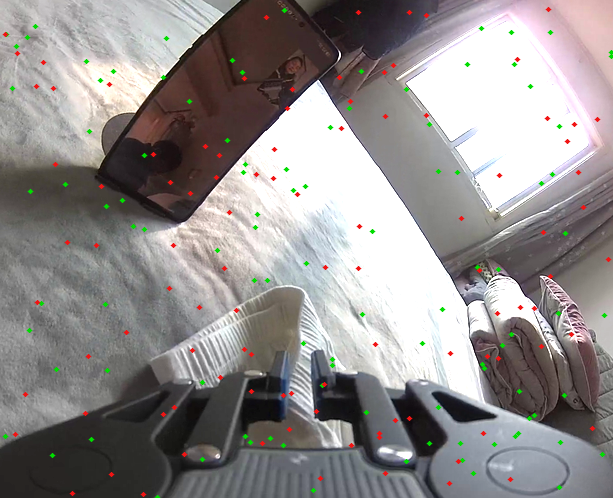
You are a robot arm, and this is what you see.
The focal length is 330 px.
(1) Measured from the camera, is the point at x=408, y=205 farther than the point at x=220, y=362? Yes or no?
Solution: Yes.
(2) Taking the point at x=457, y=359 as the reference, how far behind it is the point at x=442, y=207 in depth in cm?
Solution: 171 centimeters.
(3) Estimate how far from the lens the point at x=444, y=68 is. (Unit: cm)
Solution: 228 centimeters.
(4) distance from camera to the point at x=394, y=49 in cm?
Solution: 216 centimeters.
